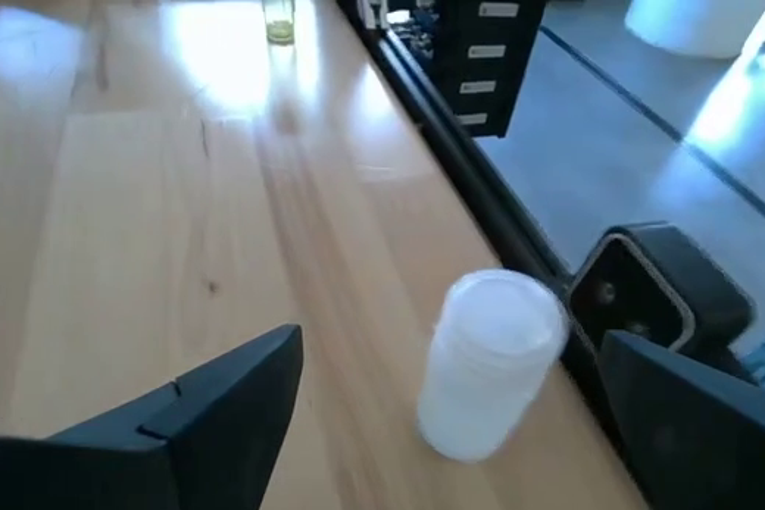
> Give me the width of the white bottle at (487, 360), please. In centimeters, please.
3.2 cm or so.
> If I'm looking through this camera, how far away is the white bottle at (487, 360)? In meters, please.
It's roughly 0.119 m from the lens.
